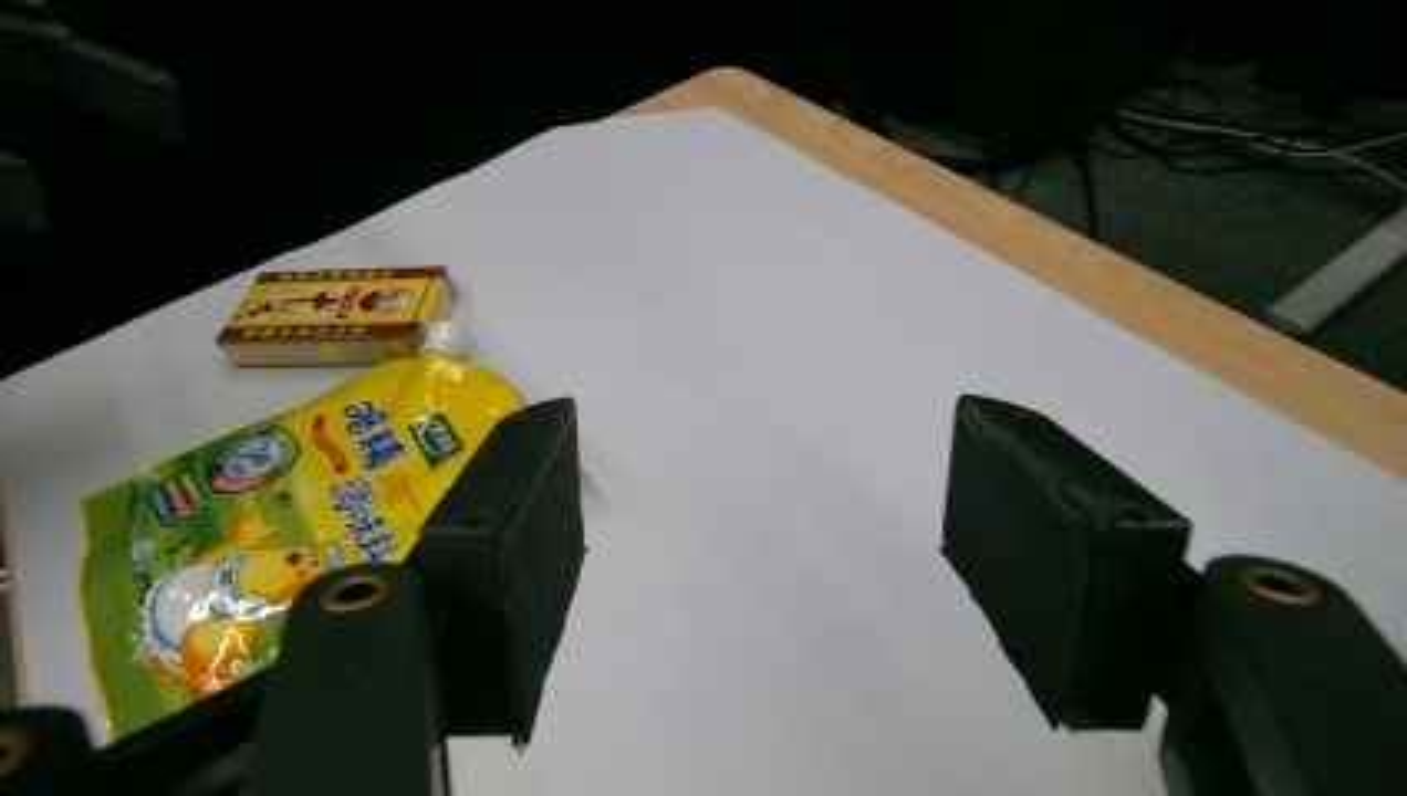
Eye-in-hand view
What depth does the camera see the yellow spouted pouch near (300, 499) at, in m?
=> 0.333
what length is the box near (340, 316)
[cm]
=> 12.7
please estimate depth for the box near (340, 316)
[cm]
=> 40.6
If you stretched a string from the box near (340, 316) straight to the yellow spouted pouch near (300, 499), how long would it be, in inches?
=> 4.7
